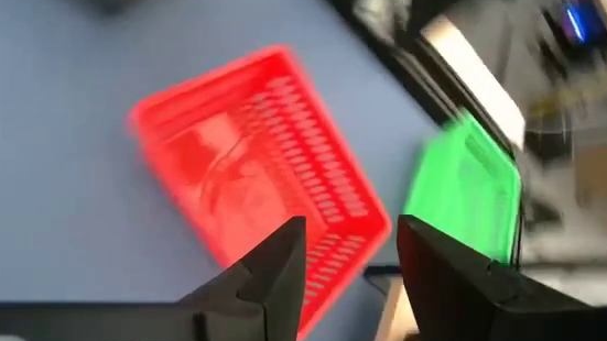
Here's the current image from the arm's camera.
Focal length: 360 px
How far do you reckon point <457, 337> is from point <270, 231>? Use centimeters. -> 19.7cm.
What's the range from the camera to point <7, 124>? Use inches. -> 7.4in.
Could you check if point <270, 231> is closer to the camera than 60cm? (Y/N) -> Y.
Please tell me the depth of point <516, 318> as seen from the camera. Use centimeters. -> 5.2cm.
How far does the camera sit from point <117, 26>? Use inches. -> 9.0in.
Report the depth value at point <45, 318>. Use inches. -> 1.4in.
